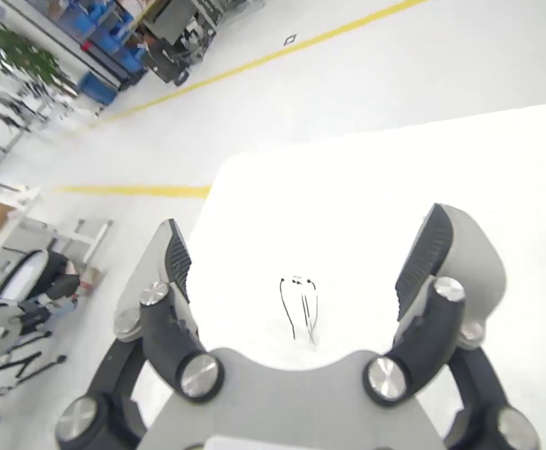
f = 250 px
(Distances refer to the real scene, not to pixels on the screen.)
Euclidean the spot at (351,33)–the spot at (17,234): 3.40 m
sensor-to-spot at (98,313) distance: 2.06 m
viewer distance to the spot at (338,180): 0.45 m
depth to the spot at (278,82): 2.00 m
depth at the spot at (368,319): 0.33 m
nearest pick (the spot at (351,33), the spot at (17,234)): The spot at (351,33)
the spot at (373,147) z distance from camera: 0.43 m
